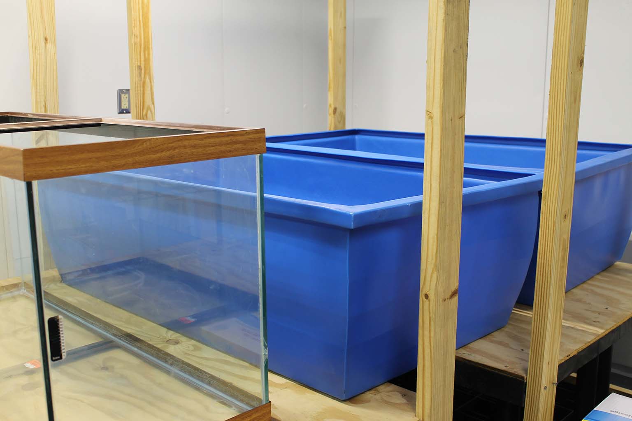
The distance between the lens and the blue plastic tub at (332, 255) is 7.4 ft.
